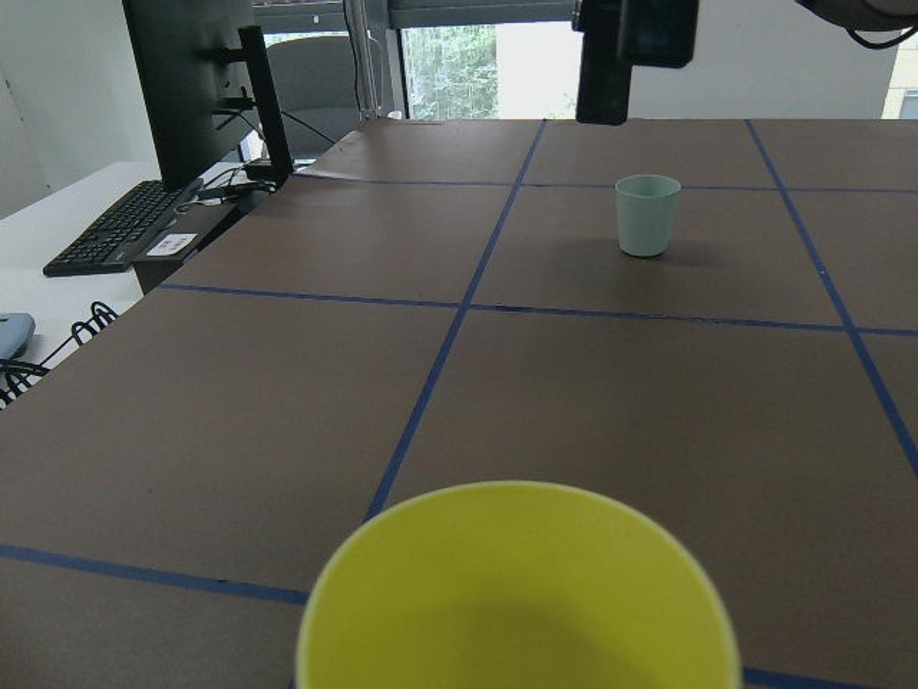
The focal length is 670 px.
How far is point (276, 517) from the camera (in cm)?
50.2
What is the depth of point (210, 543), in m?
0.48
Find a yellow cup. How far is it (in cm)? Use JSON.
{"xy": [505, 584], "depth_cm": 16.2}
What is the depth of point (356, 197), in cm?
106.5
